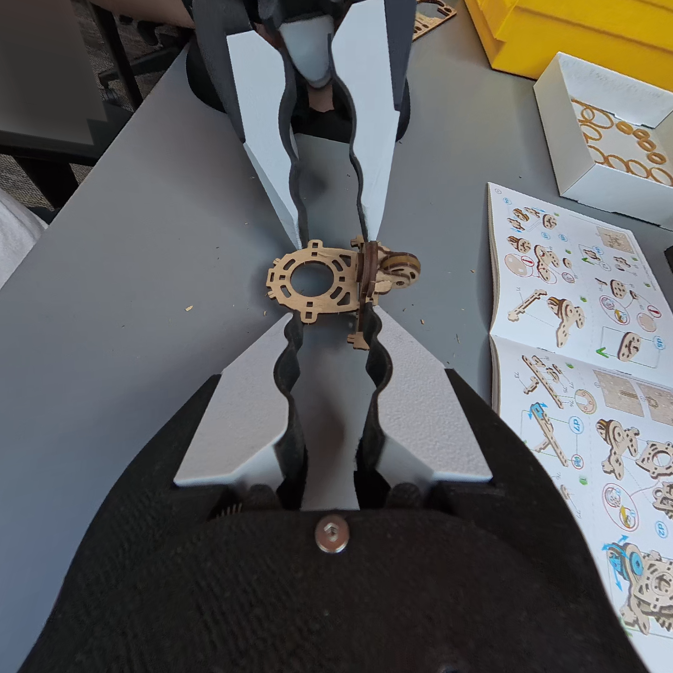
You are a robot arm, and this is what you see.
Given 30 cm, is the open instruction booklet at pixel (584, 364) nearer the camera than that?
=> Yes.
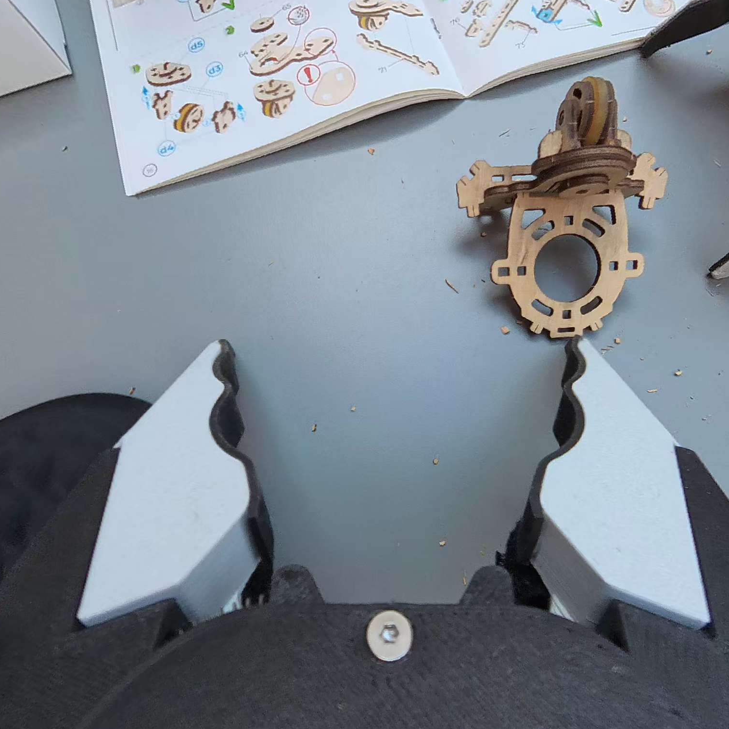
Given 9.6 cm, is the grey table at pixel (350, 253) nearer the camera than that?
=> No.
